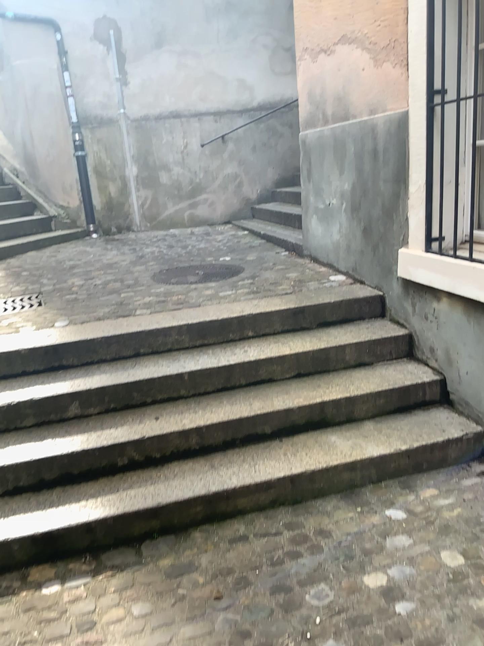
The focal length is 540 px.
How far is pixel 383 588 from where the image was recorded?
1828 mm

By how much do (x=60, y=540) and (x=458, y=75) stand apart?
2727mm

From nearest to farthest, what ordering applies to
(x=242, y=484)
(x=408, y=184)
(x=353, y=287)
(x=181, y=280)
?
(x=242, y=484) < (x=408, y=184) < (x=353, y=287) < (x=181, y=280)

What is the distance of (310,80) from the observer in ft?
12.7

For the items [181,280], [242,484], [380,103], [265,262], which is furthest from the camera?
[265,262]

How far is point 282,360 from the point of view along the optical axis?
9.37 feet

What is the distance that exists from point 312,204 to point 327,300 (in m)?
1.20

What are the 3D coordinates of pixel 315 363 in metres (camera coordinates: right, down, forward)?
(0.40, 0.26, 2.91)

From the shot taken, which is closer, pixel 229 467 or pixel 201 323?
pixel 229 467

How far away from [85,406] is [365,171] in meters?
2.12

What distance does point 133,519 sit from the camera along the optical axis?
219cm

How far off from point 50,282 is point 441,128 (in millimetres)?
2920

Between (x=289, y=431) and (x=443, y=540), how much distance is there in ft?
2.72

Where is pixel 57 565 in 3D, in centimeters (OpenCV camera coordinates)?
(-70, 95, 206)

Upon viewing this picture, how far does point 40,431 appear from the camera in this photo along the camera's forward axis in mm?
2516

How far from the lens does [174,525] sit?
222 cm

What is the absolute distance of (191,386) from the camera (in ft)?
9.02

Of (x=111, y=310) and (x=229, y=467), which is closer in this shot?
(x=229, y=467)

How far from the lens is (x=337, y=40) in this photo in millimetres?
3385

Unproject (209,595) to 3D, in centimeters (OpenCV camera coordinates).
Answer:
(-11, 96, 186)

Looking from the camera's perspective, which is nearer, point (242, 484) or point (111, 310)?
point (242, 484)

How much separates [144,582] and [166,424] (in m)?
0.75

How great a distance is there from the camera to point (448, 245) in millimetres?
2764
